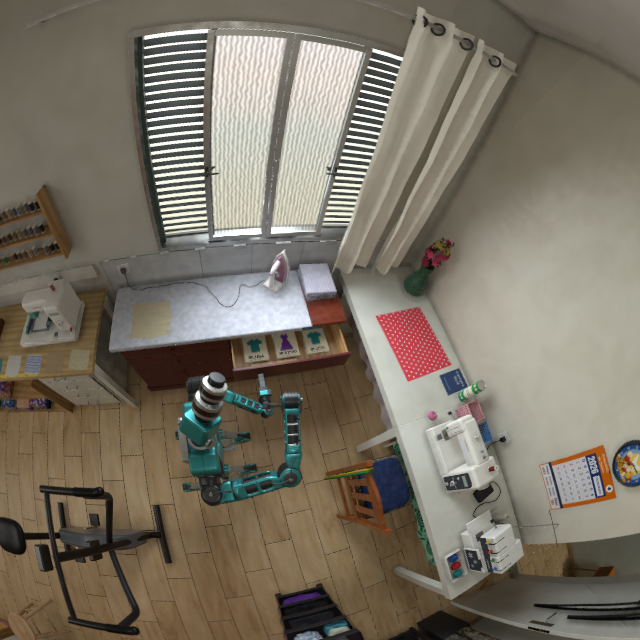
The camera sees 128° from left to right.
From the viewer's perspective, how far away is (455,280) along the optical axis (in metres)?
1.821

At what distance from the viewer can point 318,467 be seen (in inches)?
79.00

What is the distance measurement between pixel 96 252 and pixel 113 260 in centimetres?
12.6

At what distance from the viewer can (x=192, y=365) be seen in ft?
6.039

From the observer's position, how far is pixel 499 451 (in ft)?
4.872

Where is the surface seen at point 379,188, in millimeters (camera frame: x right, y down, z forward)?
(327, -723, 1439)

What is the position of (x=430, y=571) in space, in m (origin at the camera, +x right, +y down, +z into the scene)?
(0.917, 2.088, 1.601)

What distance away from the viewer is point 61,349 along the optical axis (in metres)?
1.249

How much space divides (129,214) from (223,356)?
108.3 centimetres

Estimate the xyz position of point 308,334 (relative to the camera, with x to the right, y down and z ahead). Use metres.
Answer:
(-0.077, 0.097, 1.908)

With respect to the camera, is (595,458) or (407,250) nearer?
(595,458)

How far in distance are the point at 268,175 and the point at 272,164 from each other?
6.7cm

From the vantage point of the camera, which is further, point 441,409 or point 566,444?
point 441,409

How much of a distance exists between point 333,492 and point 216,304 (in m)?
1.611

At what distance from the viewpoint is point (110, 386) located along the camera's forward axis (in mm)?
1517

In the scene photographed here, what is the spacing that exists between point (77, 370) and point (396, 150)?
6.971ft

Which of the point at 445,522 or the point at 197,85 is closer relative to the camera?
the point at 197,85

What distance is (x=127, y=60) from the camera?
594 millimetres

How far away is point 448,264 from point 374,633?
295.7 centimetres

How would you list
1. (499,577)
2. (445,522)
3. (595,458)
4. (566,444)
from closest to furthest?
(595,458), (566,444), (445,522), (499,577)

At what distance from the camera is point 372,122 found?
47.86 inches

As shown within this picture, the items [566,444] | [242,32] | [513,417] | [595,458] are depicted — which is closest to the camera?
[242,32]

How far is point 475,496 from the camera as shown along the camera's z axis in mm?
1314
